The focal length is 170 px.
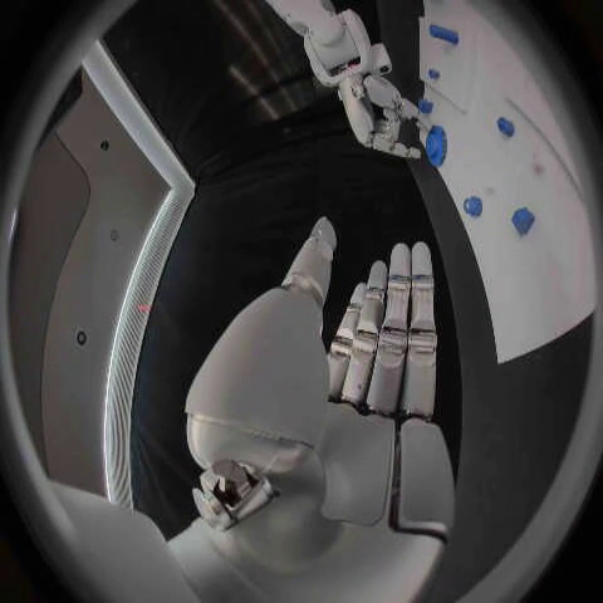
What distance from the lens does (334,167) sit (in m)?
0.893

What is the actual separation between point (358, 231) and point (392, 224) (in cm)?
16.1

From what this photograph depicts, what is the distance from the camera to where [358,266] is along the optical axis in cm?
66.8

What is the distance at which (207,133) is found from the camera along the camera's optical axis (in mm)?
982

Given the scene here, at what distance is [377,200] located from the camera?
2.446ft

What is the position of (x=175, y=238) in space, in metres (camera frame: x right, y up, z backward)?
(-1.099, 0.440, -1.175)

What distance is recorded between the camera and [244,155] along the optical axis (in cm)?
119.3

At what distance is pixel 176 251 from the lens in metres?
1.100

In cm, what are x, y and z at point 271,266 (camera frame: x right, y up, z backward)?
(-15.2, 13.4, -79.1)

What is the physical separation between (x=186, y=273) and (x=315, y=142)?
115.3 cm

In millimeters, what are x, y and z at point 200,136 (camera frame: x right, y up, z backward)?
(-841, 1074, -980)

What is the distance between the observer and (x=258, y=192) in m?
1.005

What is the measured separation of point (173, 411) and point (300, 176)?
1.318m

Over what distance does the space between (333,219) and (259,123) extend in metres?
0.934

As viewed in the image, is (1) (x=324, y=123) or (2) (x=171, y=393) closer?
(2) (x=171, y=393)

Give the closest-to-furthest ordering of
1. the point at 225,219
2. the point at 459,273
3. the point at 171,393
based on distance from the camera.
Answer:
1. the point at 459,273
2. the point at 171,393
3. the point at 225,219

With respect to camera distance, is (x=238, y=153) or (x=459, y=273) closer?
(x=459, y=273)

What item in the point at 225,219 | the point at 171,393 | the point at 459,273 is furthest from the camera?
the point at 225,219

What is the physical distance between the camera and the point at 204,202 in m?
1.189

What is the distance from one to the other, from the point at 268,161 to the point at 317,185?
0.513 meters

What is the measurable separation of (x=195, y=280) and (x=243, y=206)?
48.1cm

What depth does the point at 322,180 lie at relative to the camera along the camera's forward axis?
88.5cm
